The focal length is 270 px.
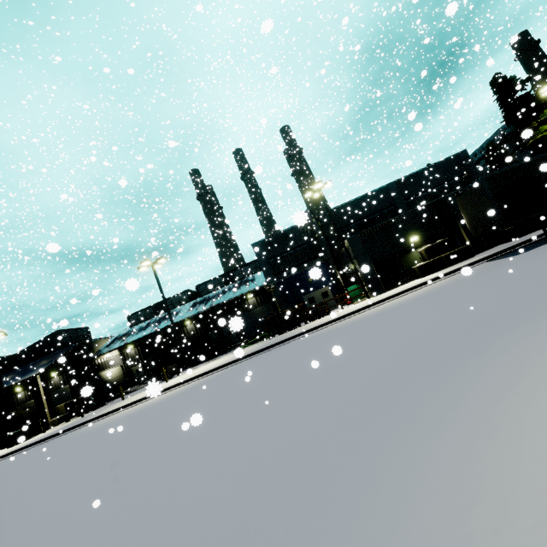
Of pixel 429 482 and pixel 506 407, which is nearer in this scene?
pixel 429 482

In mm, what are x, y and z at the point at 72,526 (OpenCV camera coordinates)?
(-2995, 3771, 4070)

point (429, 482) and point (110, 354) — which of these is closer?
point (429, 482)

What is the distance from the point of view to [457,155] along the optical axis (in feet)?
95.3

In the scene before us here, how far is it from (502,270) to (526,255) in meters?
2.37

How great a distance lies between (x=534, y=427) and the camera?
2.31 meters

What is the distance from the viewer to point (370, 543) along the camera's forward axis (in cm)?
191

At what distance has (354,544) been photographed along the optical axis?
6.40 ft

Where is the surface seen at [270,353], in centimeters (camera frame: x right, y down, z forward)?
(-17, 445, 1523)

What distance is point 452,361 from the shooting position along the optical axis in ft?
14.1

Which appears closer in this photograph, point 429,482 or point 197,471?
point 429,482

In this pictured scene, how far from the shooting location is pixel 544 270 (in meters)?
7.77

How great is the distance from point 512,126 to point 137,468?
62.5 meters

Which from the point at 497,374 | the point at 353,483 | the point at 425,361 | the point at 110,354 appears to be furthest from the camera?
the point at 110,354

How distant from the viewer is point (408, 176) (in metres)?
29.6

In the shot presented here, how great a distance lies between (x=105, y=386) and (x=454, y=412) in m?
41.4

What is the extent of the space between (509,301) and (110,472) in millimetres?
9637

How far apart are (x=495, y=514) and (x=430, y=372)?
105 inches

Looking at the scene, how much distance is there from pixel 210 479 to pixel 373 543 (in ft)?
8.55

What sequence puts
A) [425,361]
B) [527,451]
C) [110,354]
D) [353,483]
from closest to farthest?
[527,451], [353,483], [425,361], [110,354]

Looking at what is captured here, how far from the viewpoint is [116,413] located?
57.2 ft

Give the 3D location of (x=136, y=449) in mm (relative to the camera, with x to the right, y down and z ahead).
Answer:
(-3452, 4442, 6883)

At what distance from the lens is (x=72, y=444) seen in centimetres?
1220
